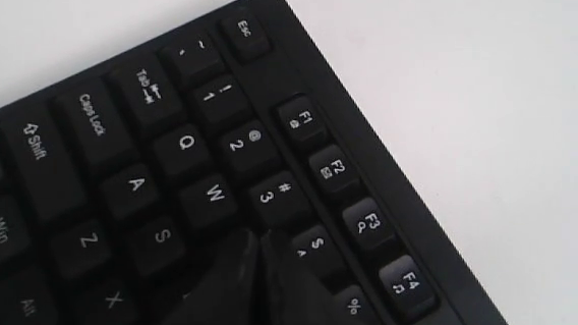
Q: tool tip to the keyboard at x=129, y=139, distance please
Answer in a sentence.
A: The gap between the jaw tips and the keyboard at x=129, y=139 is about 66 millimeters.
